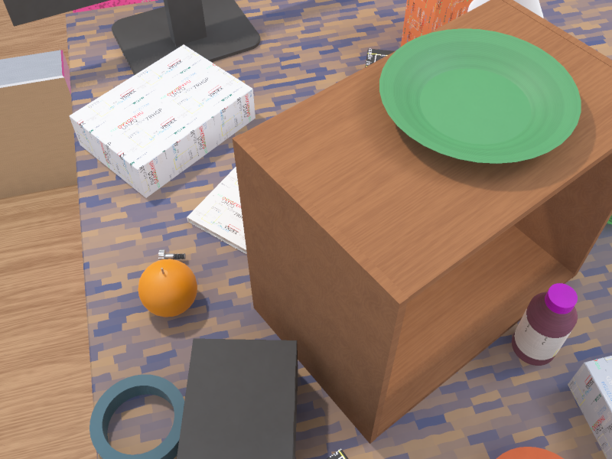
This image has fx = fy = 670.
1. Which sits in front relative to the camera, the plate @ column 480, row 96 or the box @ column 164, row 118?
The plate.
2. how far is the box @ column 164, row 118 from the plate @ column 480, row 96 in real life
Approx. 48.2cm.
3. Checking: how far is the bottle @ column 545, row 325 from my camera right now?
Approx. 71.3cm.
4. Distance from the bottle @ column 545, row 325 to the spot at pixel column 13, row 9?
Approx. 83.7cm.
